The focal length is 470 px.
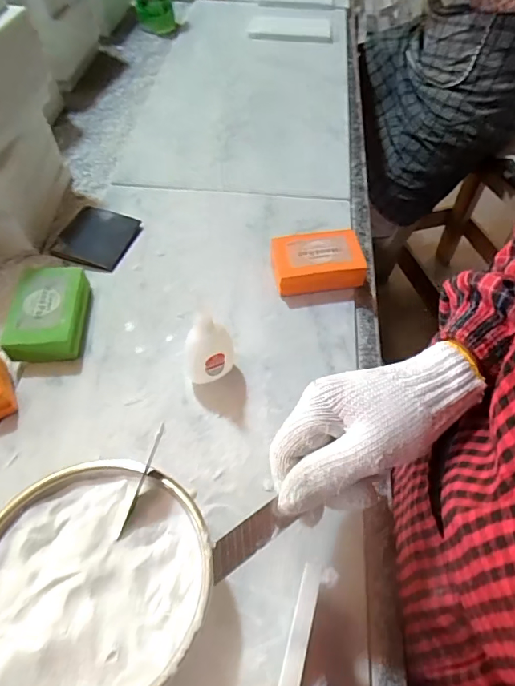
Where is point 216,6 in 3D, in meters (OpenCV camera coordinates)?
(-0.084, -0.724, 1.012)

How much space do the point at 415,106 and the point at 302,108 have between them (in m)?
0.401

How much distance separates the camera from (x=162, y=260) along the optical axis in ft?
1.733

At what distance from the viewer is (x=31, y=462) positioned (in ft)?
1.284

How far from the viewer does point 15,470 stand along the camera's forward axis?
387mm

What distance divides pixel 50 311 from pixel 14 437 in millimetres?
117

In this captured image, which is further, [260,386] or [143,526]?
[260,386]

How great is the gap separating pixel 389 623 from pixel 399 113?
1027 mm

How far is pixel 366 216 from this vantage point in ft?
1.924

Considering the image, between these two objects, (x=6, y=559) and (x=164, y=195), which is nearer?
(x=6, y=559)

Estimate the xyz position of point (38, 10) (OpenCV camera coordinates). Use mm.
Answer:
(-313, -477, 696)

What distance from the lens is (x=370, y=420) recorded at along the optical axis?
25.9cm

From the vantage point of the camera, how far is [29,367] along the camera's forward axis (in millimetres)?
446

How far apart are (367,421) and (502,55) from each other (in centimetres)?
88.1

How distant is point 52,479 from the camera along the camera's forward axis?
329 millimetres

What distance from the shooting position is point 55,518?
32.2cm

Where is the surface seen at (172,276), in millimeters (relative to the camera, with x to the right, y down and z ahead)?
(-89, -71, 506)

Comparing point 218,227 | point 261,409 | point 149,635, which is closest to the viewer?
point 149,635

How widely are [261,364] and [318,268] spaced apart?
0.116 m

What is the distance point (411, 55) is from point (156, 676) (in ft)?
3.814

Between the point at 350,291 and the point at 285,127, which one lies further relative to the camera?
the point at 285,127

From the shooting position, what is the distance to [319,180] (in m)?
0.614

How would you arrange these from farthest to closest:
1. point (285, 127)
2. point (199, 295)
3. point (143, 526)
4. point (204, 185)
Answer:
point (285, 127) > point (204, 185) > point (199, 295) > point (143, 526)
